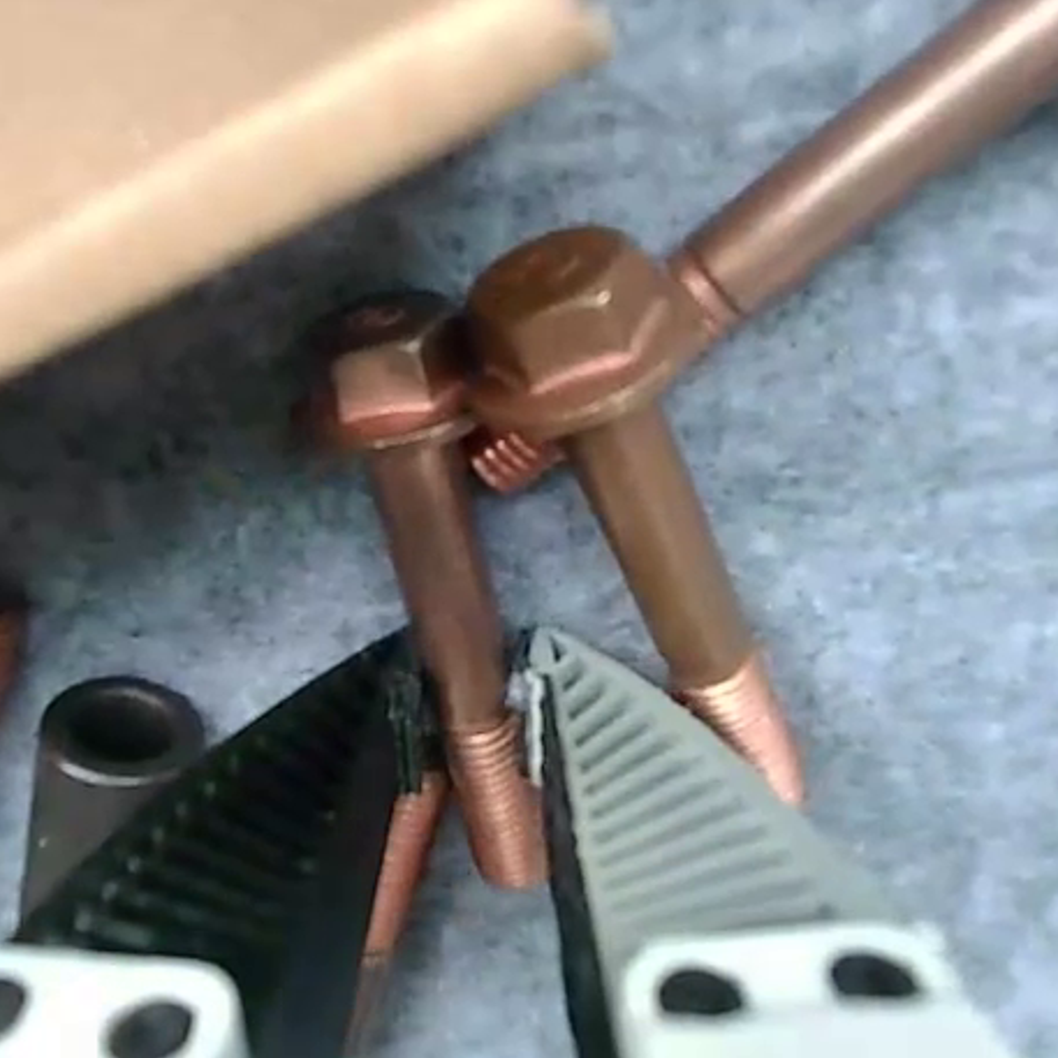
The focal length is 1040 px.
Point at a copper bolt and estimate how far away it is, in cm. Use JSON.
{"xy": [387, 399], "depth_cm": 10.0}
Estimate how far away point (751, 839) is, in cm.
9.2
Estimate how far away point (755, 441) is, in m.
0.113
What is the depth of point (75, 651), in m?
0.127
